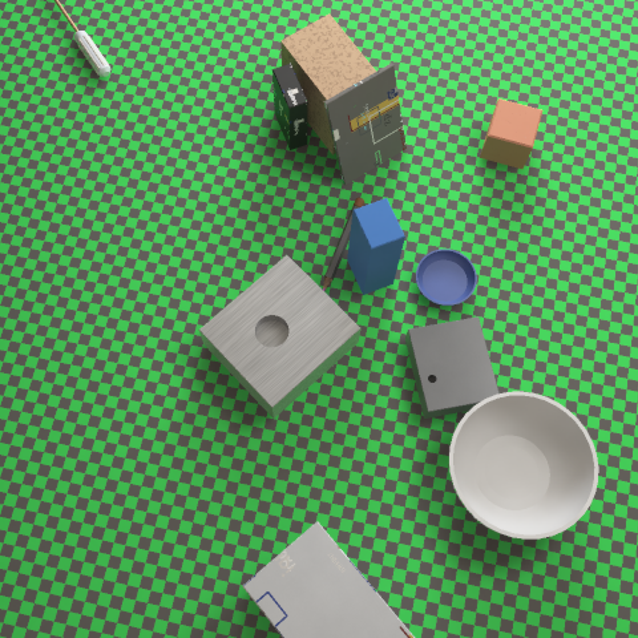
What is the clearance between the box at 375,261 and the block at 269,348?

0.032 meters.

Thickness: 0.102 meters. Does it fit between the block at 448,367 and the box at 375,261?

No.

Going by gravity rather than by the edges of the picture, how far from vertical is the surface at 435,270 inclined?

89 degrees.

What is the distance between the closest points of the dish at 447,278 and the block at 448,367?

0.018 meters.

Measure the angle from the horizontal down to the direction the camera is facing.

71 degrees.

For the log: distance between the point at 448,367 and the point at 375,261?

0.104 meters.

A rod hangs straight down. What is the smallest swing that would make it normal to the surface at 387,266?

90 degrees.

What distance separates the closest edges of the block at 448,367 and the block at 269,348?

0.039 meters.

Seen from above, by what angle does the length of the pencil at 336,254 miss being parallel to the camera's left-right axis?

69 degrees.

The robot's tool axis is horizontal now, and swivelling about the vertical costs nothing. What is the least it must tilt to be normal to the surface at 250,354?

90 degrees.

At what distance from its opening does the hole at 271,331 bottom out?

0.013 meters.

